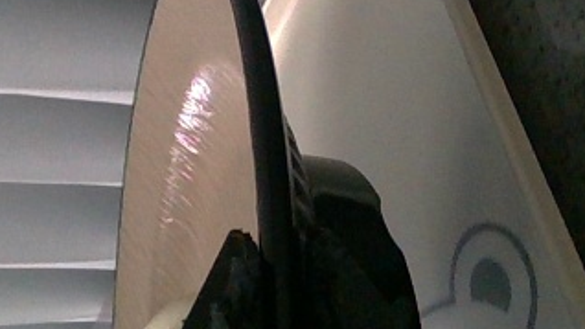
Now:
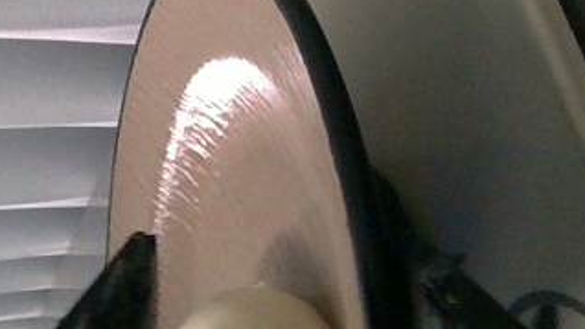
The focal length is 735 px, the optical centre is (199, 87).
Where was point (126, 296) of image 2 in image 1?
on the gripper
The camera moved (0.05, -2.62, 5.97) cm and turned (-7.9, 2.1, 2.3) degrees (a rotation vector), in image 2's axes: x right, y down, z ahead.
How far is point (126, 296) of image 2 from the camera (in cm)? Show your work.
Match in image 1: it moves with the camera, so can't triangulate
Depth ~ 8.7 cm
